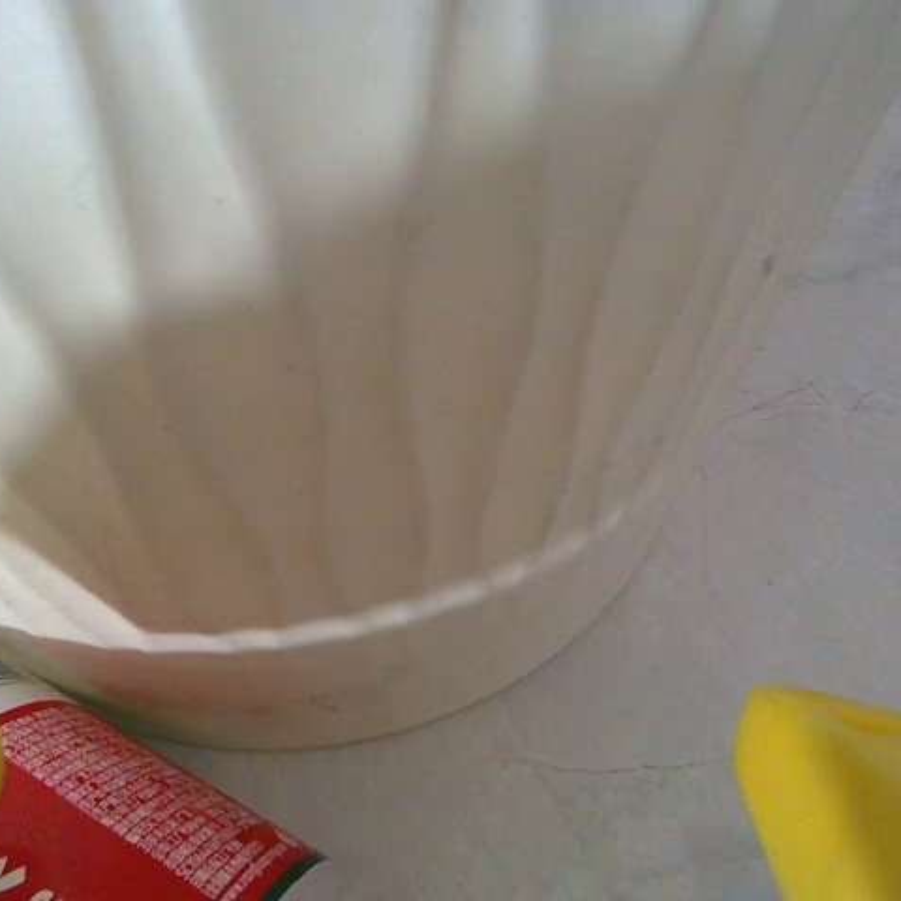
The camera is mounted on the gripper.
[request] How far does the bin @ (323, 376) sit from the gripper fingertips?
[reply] approx. 1.9 in
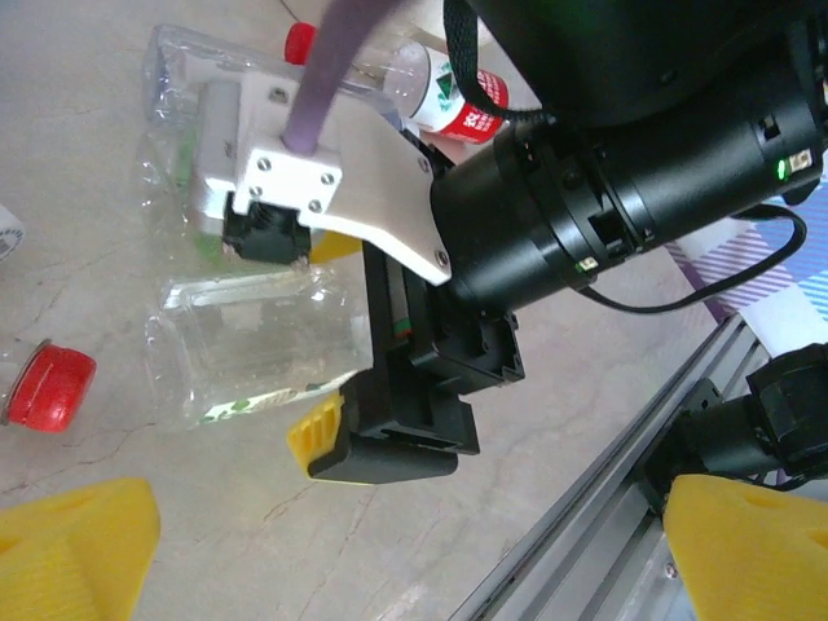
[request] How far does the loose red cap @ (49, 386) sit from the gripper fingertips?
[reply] approx. 5.9 in
